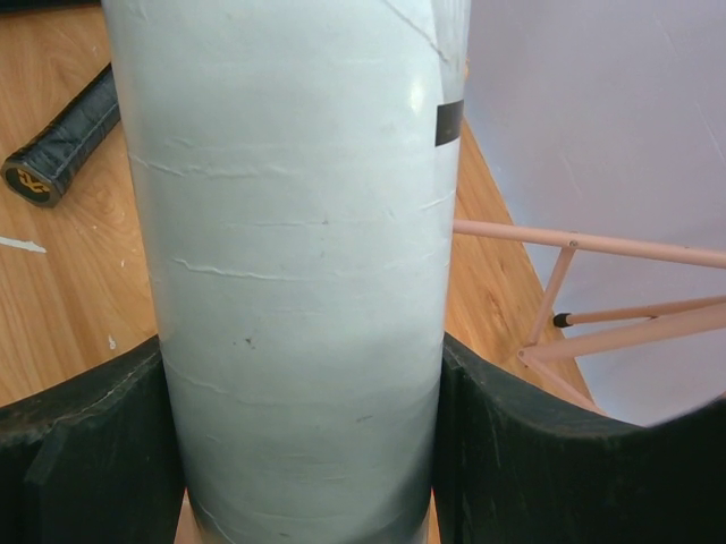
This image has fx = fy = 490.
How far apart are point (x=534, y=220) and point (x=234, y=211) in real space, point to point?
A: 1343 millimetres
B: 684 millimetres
B
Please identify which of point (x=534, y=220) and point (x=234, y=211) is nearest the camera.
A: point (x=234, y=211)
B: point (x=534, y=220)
A
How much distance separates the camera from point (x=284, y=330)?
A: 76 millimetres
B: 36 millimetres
A
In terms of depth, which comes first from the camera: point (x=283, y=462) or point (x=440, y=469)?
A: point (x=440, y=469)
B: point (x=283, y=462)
B
